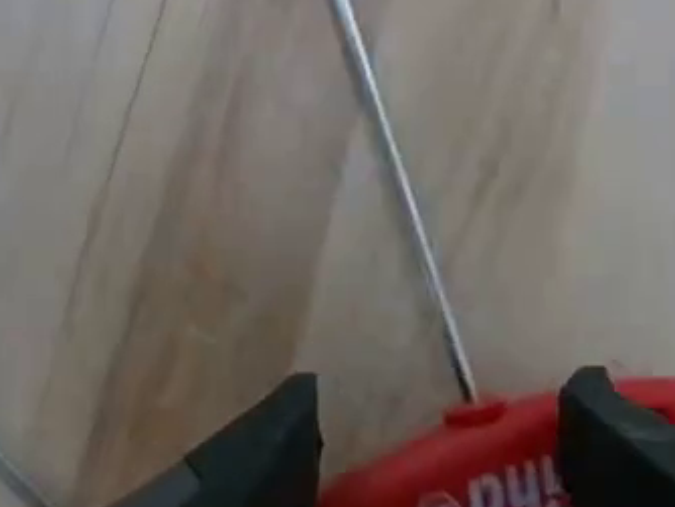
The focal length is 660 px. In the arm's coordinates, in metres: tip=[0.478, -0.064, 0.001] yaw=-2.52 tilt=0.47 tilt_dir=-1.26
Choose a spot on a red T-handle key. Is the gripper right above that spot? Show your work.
Red T-handle key: pixel (490, 499)
Spot straight below the gripper: (442, 406)
Offset right in the picture ≈ 0.006 m
Offset up in the picture ≈ -0.014 m
Picture right, in the arm's axes = (cos(yaw), sin(yaw)) = (cos(-2.52), sin(-2.52)) = (-0.813, -0.582)
Picture up, in the arm's axes = (-sin(yaw), cos(yaw)) = (0.582, -0.813)
Move = offset right * picture right + offset up * picture up = 0.006 * (-0.813, -0.582) + (-0.014) * (0.582, -0.813) = (-0.013, 0.008) m
Target = tip + move = (0.478, -0.064) + (-0.013, 0.008) = (0.465, -0.056) m
Distance to move = sqrt((-0.013)^2 + 0.008^2) = 0.015 m
Lined up (within 0.02 m)? 0.015 < 0.02, so yes
